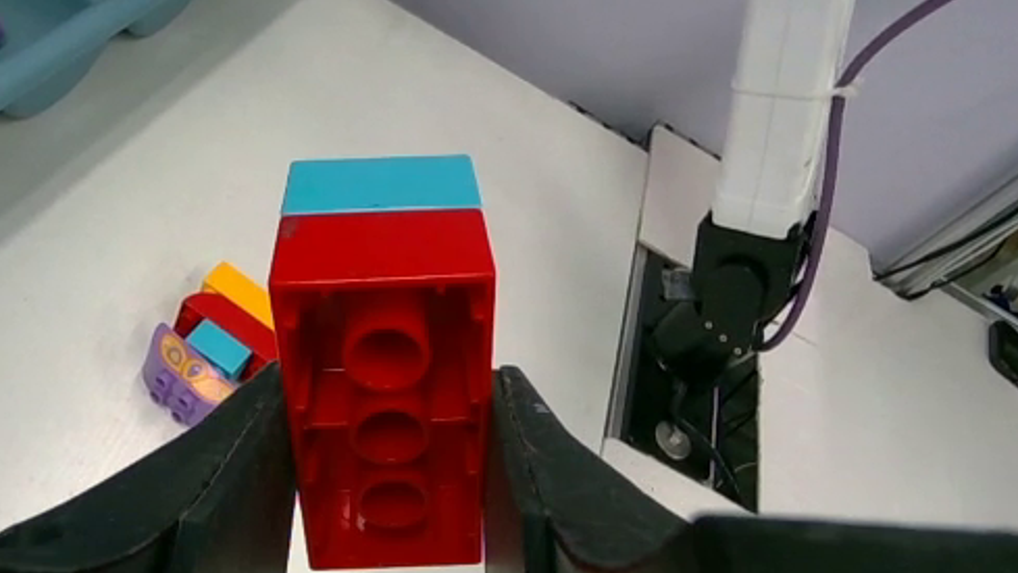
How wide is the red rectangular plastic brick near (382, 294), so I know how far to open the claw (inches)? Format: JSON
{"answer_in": 1.2}
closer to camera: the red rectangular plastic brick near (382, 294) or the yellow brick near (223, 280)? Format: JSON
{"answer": "red rectangular plastic brick"}
